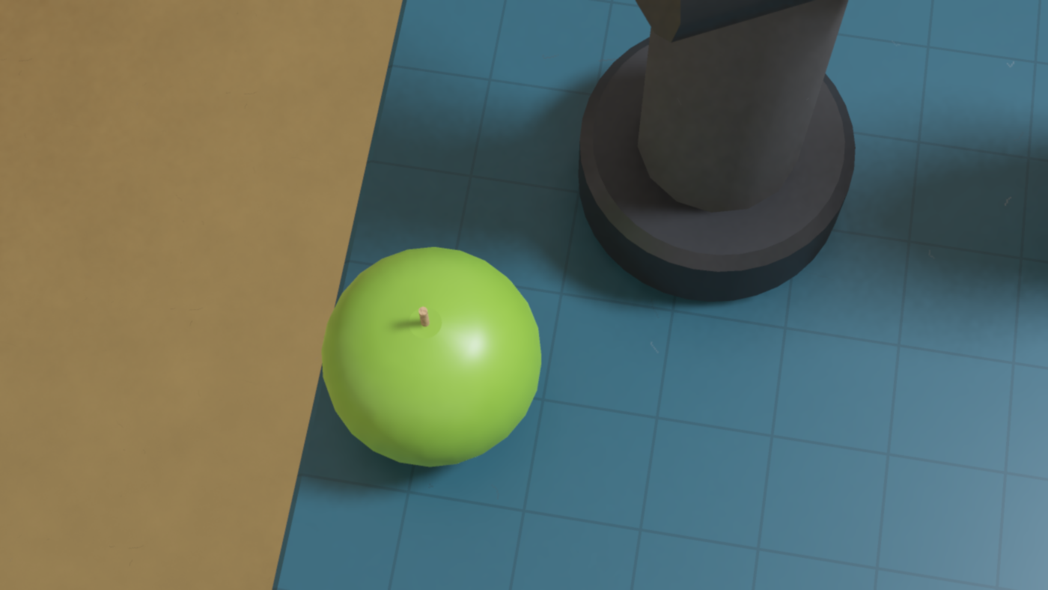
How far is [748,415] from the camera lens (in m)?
0.557

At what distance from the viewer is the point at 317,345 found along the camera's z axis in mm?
1346

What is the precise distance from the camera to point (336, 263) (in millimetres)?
1370

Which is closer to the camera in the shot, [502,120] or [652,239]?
[652,239]

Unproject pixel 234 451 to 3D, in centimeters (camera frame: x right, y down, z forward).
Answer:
(-22.1, 11.9, 131.7)

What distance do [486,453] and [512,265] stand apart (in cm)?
6.5

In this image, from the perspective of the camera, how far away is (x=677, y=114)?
496 millimetres

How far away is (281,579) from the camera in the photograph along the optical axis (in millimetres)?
540

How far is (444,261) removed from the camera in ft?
1.697

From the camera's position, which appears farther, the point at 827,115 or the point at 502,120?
the point at 502,120

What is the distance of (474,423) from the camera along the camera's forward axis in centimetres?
50.8

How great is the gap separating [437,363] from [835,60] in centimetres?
19.6

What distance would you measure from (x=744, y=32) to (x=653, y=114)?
78 millimetres

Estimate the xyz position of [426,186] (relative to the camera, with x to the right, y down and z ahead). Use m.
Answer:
(-0.033, -0.037, 0.587)

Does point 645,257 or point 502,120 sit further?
point 502,120

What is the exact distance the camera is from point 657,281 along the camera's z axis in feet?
1.842

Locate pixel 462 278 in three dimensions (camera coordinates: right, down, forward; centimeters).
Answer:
(-1.8, -0.5, 51.3)

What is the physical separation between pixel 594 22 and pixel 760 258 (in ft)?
0.390

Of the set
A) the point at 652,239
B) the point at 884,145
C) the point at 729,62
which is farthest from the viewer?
the point at 884,145

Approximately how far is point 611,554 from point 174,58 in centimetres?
99.1

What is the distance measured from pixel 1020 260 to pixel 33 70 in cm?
104.9

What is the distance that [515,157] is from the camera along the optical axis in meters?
0.590

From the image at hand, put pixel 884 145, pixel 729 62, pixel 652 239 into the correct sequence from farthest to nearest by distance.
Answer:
pixel 884 145 > pixel 652 239 > pixel 729 62
